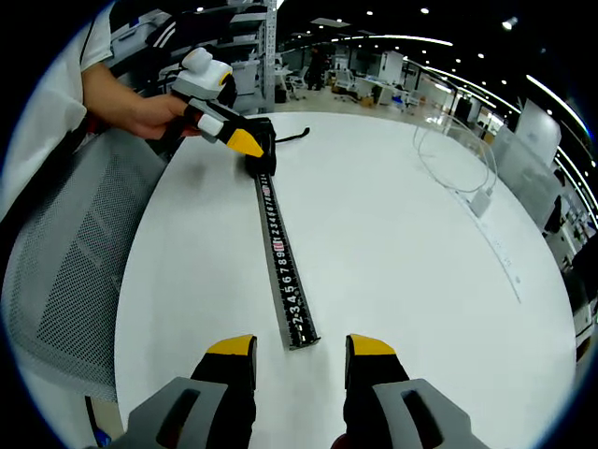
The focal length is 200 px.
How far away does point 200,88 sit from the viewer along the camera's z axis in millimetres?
179

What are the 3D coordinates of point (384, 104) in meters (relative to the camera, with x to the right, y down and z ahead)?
(1.839, -2.973, 3.396)

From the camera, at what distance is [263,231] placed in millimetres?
226

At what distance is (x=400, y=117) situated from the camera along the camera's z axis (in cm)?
306.2

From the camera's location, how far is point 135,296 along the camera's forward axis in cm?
15.5

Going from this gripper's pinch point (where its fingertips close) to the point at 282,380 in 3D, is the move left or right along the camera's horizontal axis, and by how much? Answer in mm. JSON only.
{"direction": "left", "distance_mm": 20}

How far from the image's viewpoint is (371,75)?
3.606 meters

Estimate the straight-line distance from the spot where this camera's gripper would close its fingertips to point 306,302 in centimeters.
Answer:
4.0

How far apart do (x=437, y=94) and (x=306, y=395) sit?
19.679ft

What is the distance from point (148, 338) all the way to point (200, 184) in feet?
0.770

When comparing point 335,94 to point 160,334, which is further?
point 335,94

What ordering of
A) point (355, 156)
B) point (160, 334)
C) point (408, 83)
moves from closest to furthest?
point (160, 334), point (355, 156), point (408, 83)

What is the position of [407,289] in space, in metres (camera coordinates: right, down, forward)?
(0.118, 0.058, 0.193)

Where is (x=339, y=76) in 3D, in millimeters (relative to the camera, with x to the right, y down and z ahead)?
(838, -3593, 3262)

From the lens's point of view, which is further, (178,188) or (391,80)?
(391,80)

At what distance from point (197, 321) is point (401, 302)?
20.5 centimetres

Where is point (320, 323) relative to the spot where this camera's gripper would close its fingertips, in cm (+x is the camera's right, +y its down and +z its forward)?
(1.2, 1.6, 4.2)

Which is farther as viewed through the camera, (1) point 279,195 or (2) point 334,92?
(2) point 334,92

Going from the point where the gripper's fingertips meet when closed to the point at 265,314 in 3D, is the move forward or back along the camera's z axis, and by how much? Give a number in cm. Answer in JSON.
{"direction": "forward", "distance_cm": 4.2}

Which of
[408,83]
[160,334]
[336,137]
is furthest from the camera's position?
[408,83]

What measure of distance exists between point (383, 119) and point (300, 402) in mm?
834

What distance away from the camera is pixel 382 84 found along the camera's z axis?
300.0 centimetres

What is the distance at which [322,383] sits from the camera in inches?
5.21

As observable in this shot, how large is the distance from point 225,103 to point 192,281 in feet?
3.368

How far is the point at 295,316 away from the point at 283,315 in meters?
0.016

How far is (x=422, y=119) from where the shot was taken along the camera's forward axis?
10.867 ft

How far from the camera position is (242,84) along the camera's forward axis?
868 mm
